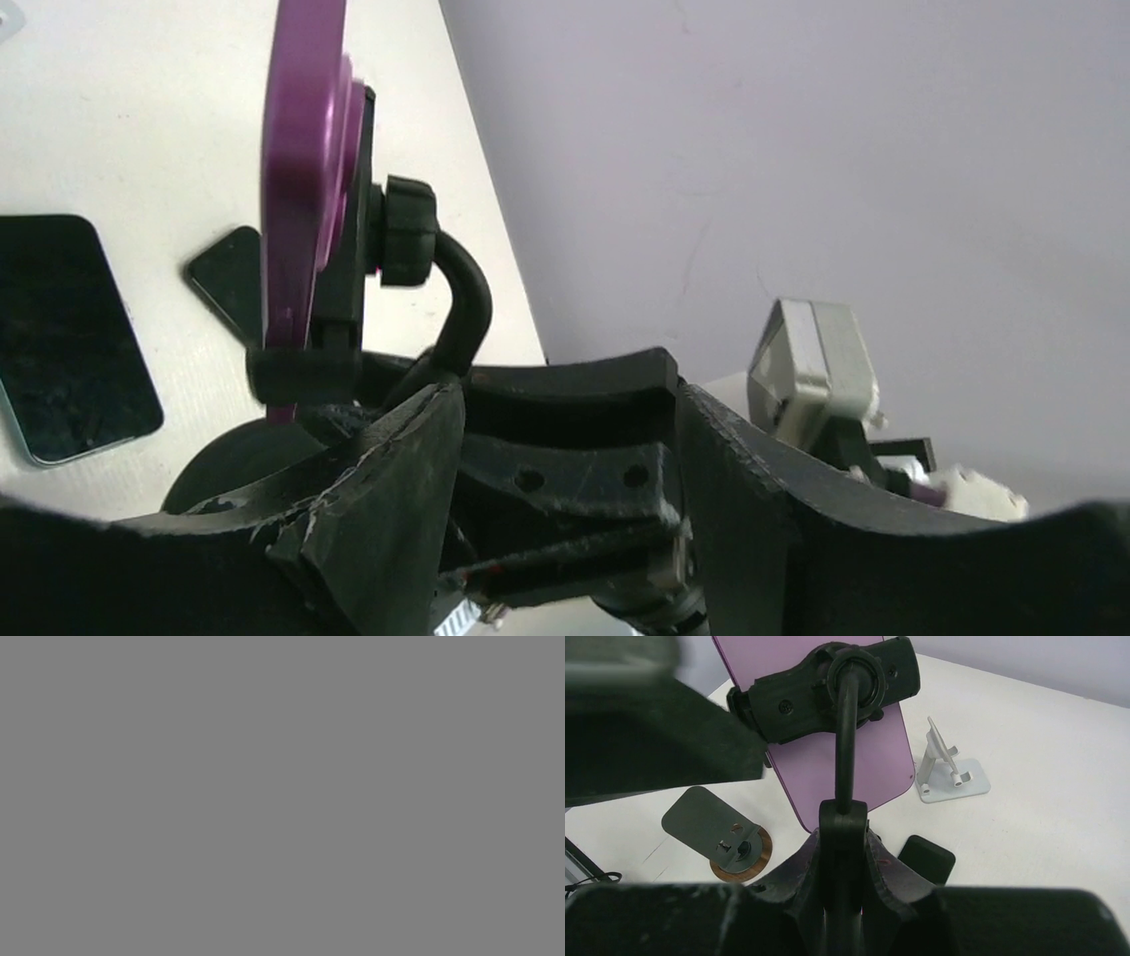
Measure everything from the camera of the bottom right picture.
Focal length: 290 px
I need to know which of pixel (1003, 763) and the phone stand seen at (930, 763) is farther from the camera. pixel (1003, 763)
What distance separates pixel (927, 709) from the camera? 55.7 cm
What distance is pixel (769, 796) from the camera at? 48.5 cm
Which is at a greater distance from the camera, pixel (947, 756) or pixel (576, 831)? pixel (576, 831)
What's the z-distance of pixel (724, 771) from the camera? 9.3 cm
